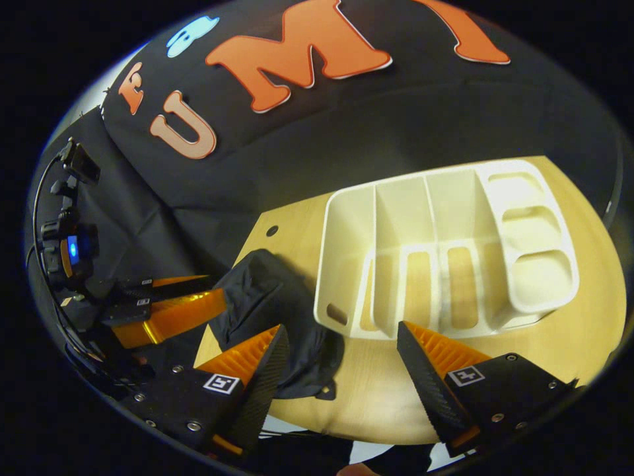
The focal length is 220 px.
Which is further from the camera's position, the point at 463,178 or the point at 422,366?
the point at 463,178

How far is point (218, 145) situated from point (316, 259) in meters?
0.495

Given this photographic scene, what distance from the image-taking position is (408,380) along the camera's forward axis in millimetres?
236

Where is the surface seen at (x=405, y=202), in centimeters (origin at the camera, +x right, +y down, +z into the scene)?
(13.6, -6.3, 30.3)

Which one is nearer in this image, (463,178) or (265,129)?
(463,178)

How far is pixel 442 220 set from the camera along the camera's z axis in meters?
0.307

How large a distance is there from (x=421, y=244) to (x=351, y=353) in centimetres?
26.8

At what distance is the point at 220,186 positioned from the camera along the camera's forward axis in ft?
2.403

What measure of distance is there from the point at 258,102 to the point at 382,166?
1.239 feet

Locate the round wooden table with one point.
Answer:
(583, 311)

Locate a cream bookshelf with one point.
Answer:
[445, 244]

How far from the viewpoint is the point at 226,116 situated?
449mm

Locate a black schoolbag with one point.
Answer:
[270, 297]

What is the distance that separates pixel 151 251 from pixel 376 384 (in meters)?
0.894

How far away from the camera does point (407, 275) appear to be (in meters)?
0.360

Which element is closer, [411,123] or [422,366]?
[422,366]

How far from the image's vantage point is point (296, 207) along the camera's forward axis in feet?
2.443

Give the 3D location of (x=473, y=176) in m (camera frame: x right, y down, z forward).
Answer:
(0.213, -0.099, 0.224)

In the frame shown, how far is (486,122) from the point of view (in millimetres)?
290

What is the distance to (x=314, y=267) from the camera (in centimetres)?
52.5
